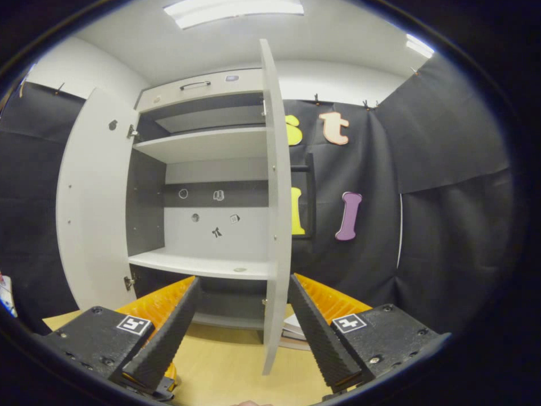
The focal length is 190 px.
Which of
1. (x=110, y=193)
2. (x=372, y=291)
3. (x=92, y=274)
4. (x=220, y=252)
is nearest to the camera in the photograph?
(x=92, y=274)

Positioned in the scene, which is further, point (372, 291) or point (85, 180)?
point (372, 291)

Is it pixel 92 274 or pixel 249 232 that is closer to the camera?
pixel 92 274

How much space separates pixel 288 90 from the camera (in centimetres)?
105.6

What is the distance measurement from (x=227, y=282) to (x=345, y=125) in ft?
3.959

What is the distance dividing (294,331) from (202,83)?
1.049 metres

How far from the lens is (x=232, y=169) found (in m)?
0.732

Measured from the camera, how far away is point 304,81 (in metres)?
1.080

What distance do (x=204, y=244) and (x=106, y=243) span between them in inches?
15.93

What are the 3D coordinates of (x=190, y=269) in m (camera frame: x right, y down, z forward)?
(-0.226, 0.220, 0.457)

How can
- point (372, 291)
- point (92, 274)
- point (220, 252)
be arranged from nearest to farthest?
point (92, 274) → point (220, 252) → point (372, 291)

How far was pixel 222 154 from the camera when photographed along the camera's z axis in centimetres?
68.6

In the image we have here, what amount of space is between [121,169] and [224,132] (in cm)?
36.4

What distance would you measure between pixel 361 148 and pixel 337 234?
1.908ft

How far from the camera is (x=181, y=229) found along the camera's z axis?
71.4 cm

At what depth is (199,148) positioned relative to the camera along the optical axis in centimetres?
59.5

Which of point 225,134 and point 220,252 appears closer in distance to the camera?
point 225,134

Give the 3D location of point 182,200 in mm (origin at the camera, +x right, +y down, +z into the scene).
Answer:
(-378, -14, 723)

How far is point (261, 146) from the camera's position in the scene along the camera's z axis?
2.027ft

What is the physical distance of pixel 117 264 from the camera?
1.304 ft

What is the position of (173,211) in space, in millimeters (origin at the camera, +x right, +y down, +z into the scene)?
(-427, 40, 720)

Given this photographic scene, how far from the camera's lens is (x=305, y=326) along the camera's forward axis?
3.70 inches

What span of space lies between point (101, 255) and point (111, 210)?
0.538 ft
